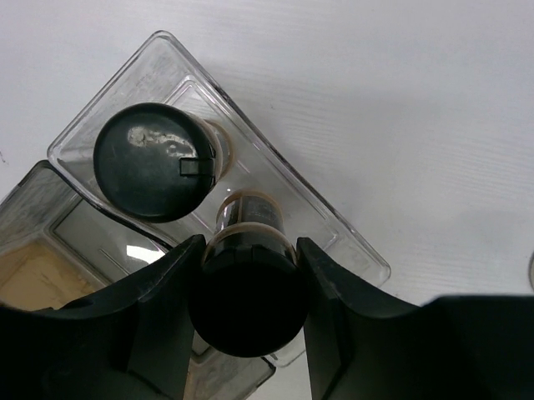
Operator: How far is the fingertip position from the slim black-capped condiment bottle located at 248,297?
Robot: That's about 4.8 centimetres.
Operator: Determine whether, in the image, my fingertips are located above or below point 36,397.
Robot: The fingertips appear above point 36,397 in the image.
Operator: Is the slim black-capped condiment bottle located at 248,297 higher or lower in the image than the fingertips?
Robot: In the image, the slim black-capped condiment bottle located at 248,297 appears lower than the fingertips.
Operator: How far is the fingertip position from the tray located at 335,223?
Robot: That's about 9.2 centimetres.
